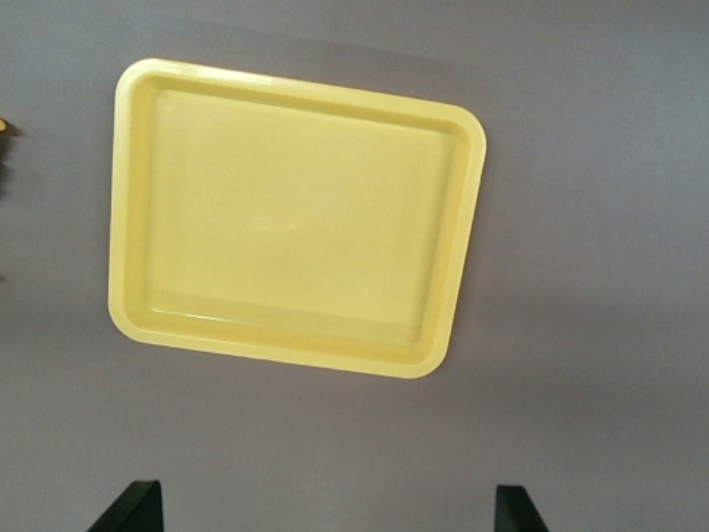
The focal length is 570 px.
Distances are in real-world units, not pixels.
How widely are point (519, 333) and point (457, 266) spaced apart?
108 millimetres

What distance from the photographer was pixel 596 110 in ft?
1.742

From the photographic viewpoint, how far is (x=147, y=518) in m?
0.139

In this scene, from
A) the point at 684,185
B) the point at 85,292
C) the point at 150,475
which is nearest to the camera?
the point at 684,185

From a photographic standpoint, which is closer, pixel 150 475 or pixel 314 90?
pixel 314 90

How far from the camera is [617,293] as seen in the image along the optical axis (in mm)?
568

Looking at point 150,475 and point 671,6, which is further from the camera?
point 150,475

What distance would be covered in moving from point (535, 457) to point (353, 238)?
1.034 ft

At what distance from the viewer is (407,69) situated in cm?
52.8

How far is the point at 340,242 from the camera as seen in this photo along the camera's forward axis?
1.849 ft

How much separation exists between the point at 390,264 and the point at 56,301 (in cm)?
34.2

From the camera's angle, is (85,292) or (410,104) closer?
(410,104)

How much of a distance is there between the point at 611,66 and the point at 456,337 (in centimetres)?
29.7

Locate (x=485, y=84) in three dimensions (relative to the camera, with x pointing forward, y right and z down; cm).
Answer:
(52.9, 12.2, -16.8)

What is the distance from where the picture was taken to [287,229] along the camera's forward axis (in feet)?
1.843

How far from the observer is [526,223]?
555mm

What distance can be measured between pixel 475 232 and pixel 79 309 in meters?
0.409

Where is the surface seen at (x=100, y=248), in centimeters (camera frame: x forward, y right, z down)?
(57.1, -25.2, -1.7)

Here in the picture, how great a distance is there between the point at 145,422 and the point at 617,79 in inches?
23.14

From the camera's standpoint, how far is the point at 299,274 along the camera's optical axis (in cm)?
57.2

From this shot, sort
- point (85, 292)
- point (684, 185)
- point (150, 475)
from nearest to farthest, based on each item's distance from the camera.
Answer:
point (684, 185)
point (85, 292)
point (150, 475)

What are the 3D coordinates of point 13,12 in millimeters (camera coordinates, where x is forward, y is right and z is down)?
(526, -306, -227)

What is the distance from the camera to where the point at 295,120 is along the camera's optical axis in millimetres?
540
